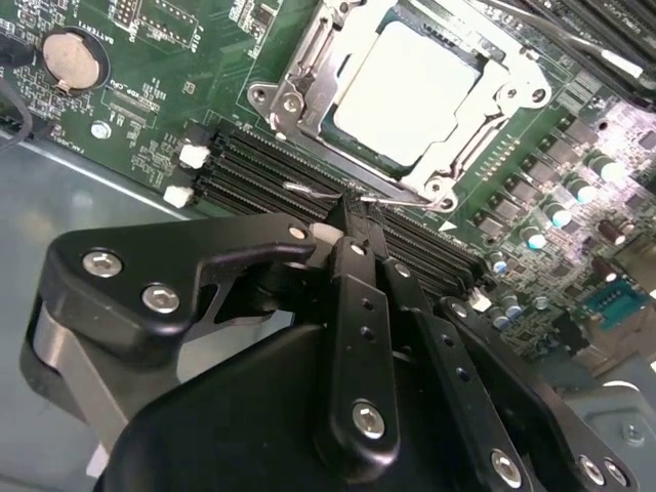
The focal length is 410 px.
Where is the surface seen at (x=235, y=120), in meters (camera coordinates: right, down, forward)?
(-0.037, -0.051, 0.166)

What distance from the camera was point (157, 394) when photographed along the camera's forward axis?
6.5cm

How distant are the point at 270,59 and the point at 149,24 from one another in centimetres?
4.5

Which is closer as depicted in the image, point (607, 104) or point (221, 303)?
point (221, 303)

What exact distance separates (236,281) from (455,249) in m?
0.125

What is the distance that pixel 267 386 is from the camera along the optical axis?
6.8cm

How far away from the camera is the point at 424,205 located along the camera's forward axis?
182 mm

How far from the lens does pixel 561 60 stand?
0.492ft

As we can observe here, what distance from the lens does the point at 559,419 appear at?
0.285 feet

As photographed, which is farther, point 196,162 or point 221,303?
point 196,162

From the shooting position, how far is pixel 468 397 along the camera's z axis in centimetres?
7.7

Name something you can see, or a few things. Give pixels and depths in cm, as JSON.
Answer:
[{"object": "cpu cover", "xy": [309, 77], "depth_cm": 15.1}]

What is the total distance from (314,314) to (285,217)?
0.030m

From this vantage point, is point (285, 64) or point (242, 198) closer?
point (285, 64)

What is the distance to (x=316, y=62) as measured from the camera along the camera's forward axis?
0.483 feet

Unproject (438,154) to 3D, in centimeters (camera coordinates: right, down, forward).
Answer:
(4.6, -3.7, 16.5)

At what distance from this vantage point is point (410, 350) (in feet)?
0.314
